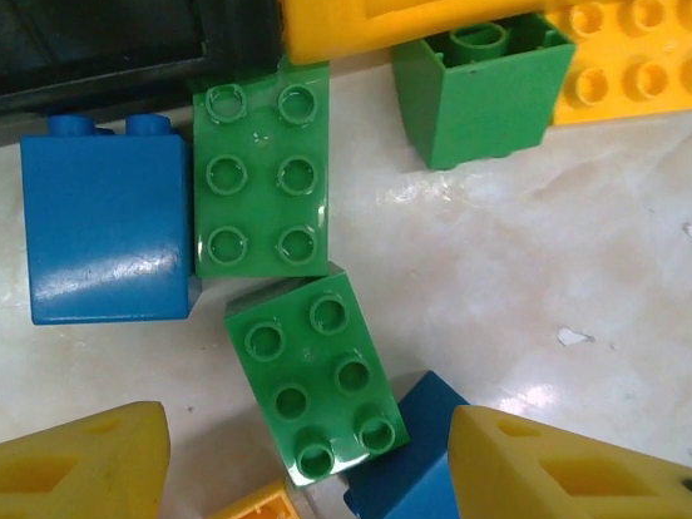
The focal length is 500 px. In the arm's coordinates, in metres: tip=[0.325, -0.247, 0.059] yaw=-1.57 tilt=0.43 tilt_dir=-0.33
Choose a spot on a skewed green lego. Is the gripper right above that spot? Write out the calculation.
Skewed green lego: pixel (314, 376)
Where the gripper would land: (293, 385)
Error right in the image ≈ 0.005 m
Error up in the image ≈ 0.002 m
Image right, in the arm's axes = (cos(yaw), sin(yaw)) = (cos(-1.57), sin(-1.57)) = (0.001, -1.000)
Image up, in the arm's axes = (-sin(yaw), cos(yaw)) = (1.000, 0.001)
Move = error right × image right + error up × image up = 0.005 × (0.001, -1.000) + 0.002 × (1.000, 0.001) = (0.002, -0.005) m
Target = tip + move = (0.325, -0.247) + (0.002, -0.005) = (0.327, -0.252) m
Distance to move = √(0.002² + (-0.005)²) = 0.005 m
Lined up (within 0.02 m)? 0.005 < 0.02, so yes
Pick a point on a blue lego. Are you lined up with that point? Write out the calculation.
Blue lego: pixel (408, 484)
Where the gripper would land: (293, 385)
Error right in the image ≈ 0.027 m
Error up in the image ≈ -0.022 m
Image right, in the arm's axes = (cos(yaw), sin(yaw)) = (cos(-1.57), sin(-1.57)) = (0.001, -1.000)
Image up, in the arm's axes = (-sin(yaw), cos(yaw)) = (1.000, 0.001)
Move = error right × image right + error up × image up = 0.027 × (0.001, -1.000) + (-0.022) × (1.000, 0.001) = (-0.022, -0.027) m
Target = tip + move = (0.325, -0.247) + (-0.022, -0.027) = (0.303, -0.274) m
Distance to move = √((-0.022)² + (-0.027)²) = 0.035 m
Lined up (within 0.02 m)? 0.035 ≥ 0.02, so no
